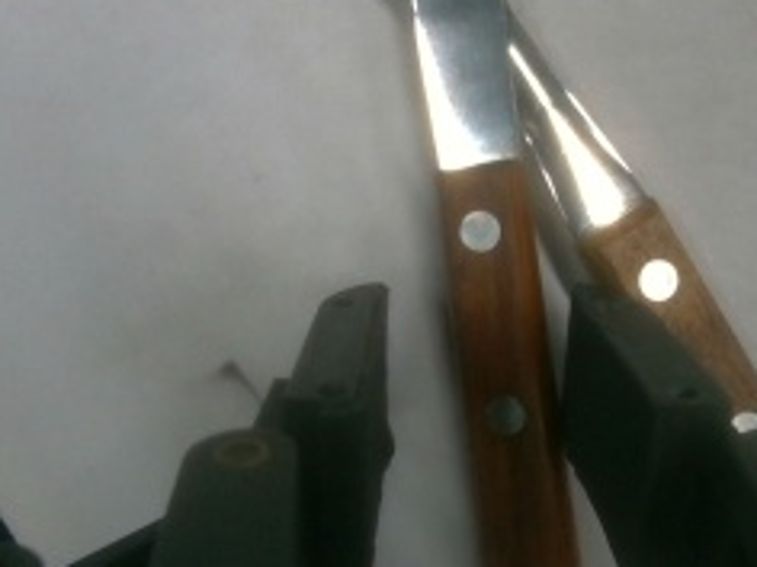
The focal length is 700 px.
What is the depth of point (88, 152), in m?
0.113
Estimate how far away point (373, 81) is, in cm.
11.3
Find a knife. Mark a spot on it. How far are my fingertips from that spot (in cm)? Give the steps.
Where the fingertips would meet: pixel (470, 345), depth ≈ 11.2 cm
Knife: pixel (527, 542), depth ≈ 10.6 cm
Ahead = object depth - fingertip depth = 10.6 - 11.2 = -0.6 cm
Right of the fingertips ≈ 0.8 cm
Down from the fingertips ≈ 3.0 cm
Distance = √(ahead² + right² + down²) = √((-0.6)² + 0.8² + 3.0²) = 3.2 cm
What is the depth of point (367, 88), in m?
0.113
